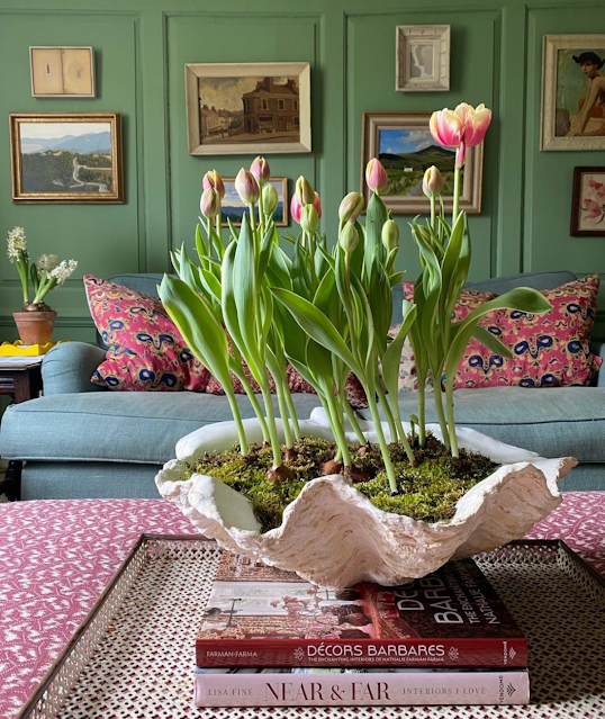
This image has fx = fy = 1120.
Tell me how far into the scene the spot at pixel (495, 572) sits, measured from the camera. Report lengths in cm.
Its depth is about 203.5 cm.
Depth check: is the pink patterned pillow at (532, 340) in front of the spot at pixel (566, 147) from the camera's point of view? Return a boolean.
true
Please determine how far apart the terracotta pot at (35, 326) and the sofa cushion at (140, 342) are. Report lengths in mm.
Close to 595 mm.
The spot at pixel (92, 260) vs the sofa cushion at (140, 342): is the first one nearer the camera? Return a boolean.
false
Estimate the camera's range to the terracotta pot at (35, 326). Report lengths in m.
Close to 3.930 m.
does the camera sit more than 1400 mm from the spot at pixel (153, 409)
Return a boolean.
true
